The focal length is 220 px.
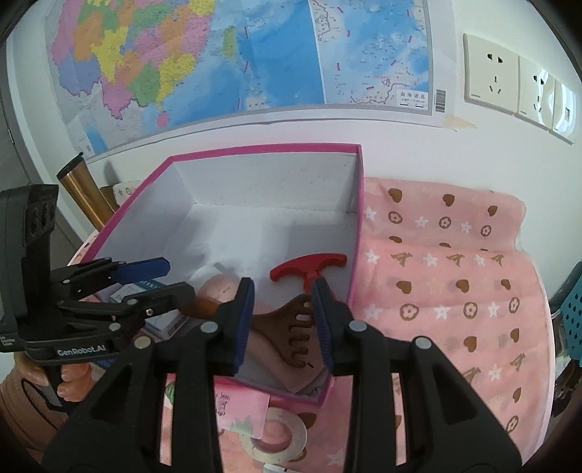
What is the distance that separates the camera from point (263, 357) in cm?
17.6

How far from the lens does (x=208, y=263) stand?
288 mm

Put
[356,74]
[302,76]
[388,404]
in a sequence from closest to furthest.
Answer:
[388,404] < [356,74] < [302,76]

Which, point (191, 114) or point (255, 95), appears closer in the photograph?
point (255, 95)

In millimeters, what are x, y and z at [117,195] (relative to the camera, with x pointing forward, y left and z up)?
(461, 426, 84)

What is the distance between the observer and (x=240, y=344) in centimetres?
7.4

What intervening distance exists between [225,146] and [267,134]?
0.075 meters

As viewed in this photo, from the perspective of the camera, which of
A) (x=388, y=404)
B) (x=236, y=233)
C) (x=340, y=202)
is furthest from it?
(x=236, y=233)

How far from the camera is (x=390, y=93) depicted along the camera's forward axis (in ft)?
0.650

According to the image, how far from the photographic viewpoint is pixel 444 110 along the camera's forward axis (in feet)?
0.601

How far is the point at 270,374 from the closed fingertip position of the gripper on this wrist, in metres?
0.110

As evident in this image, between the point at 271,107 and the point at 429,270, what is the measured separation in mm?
281

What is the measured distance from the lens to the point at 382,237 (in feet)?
0.909

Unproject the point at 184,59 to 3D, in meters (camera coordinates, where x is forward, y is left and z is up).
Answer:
(0.227, 0.139, 0.240)

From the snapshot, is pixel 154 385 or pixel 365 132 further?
pixel 365 132

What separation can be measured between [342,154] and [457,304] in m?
0.214

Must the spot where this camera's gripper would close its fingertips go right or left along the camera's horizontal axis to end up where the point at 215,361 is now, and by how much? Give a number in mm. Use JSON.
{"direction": "left", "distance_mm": 24}

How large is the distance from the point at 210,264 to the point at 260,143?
0.601ft

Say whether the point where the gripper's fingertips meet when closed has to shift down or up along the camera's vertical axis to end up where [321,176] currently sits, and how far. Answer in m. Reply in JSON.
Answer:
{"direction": "up", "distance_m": 0.101}

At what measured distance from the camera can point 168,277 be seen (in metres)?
0.283

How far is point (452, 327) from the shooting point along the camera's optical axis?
16.2 cm

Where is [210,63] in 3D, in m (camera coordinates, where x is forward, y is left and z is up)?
(0.229, 0.097, 0.220)

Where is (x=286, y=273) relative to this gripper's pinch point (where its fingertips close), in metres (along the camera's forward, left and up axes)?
(0.114, -0.003, -0.013)

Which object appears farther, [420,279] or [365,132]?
[365,132]

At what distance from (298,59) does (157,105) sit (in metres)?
0.249

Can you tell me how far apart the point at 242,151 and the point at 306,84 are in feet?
0.392

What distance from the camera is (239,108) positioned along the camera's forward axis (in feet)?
0.888
